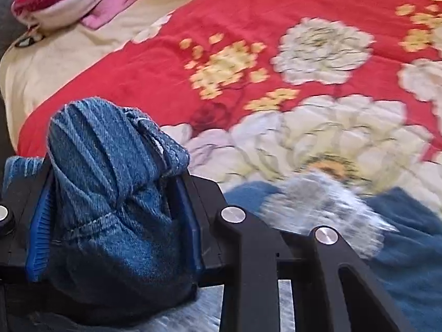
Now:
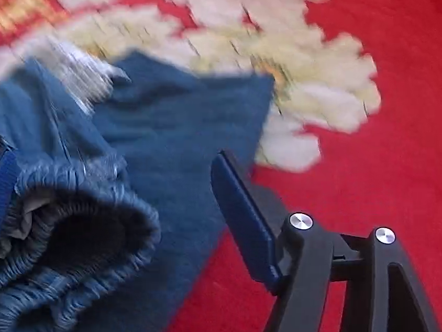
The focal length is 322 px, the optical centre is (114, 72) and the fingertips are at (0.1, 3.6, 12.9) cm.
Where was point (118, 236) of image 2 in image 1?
out of view
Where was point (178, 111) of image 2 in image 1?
[437, 285]
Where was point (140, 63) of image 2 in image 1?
[404, 206]
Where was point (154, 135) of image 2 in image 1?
[411, 310]
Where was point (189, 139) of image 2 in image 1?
[440, 321]
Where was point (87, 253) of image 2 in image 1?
out of view
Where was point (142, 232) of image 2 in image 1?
out of view
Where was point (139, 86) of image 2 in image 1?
[406, 248]
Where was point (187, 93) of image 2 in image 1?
out of view
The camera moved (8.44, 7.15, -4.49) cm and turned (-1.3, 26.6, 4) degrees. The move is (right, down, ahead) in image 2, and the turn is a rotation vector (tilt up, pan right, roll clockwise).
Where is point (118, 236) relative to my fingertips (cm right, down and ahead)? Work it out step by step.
Match in image 1: out of view, so can't triangulate
Depth ≈ 11.8 cm
Right of the camera ≈ 0.2 cm
Down from the camera ≈ 6.6 cm
Offset = (right, down, depth) - fingertips = (0.2, 6.6, 11.8) - (0.1, 3.6, 12.9) = (0.1, 3.0, -1.1) cm
Between the fingers? no
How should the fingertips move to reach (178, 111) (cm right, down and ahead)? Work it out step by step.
Match in image 1: (437, 285)
Lens distortion: too large to triangulate
Depth ≈ 17.4 cm
Right of the camera = (x - centre x) · depth / focal length = (178 - 114) · 17.4 / 322 = 3.5 cm
Down from the camera = (y - centre y) · depth / focal length = (111 - 72) · 17.4 / 322 = 2.1 cm
Offset = (right, down, depth) - fingertips = (3.5, 2.1, 17.4) - (0.1, 3.6, 12.9) = (3.4, -1.5, 4.5) cm
Between the fingers? no
